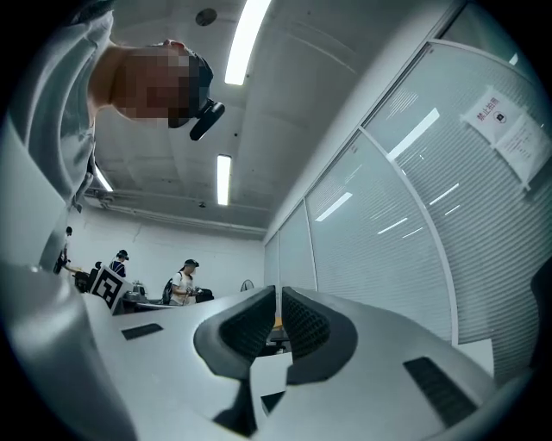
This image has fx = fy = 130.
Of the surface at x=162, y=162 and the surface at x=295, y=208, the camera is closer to the surface at x=295, y=208.
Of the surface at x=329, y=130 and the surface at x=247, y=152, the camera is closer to the surface at x=329, y=130.
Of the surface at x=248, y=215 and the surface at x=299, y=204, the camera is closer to the surface at x=299, y=204.
